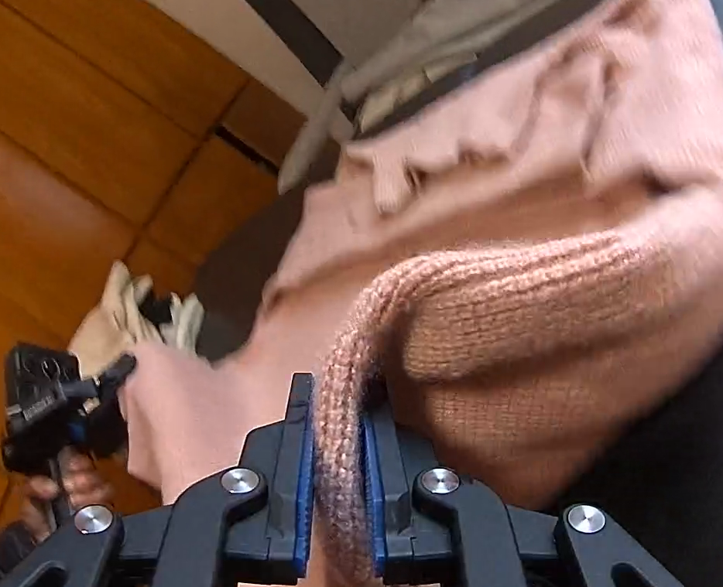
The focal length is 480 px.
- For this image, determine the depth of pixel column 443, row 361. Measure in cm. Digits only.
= 10.8
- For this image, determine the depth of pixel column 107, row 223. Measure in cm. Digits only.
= 119.2
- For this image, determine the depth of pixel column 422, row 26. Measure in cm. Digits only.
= 82.2
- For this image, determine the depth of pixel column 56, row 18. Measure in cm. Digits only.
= 116.2
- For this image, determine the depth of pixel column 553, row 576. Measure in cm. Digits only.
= 6.9
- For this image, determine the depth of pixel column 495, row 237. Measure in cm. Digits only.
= 25.2
